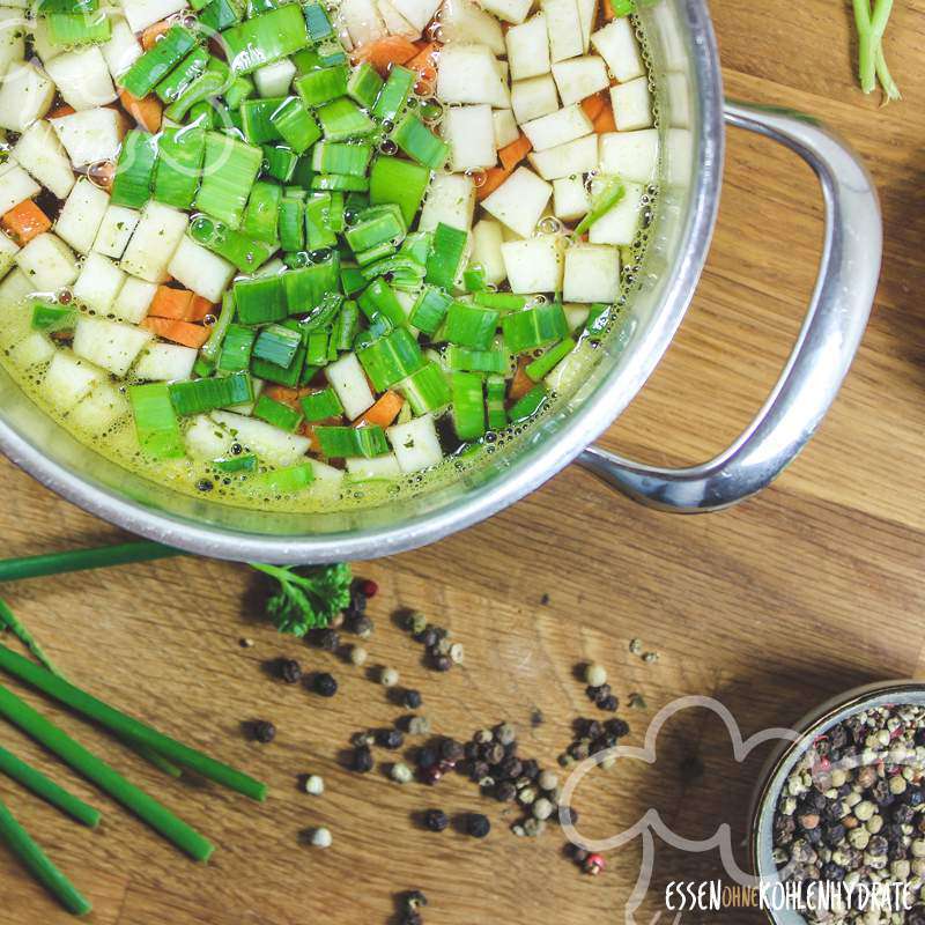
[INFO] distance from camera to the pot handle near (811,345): 41.1 cm
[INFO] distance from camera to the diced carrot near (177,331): 44.2 cm
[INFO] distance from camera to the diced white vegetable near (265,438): 44.7 cm
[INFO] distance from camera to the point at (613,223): 44.3 cm
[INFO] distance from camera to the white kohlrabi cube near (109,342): 44.0 cm
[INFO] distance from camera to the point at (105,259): 43.9 cm
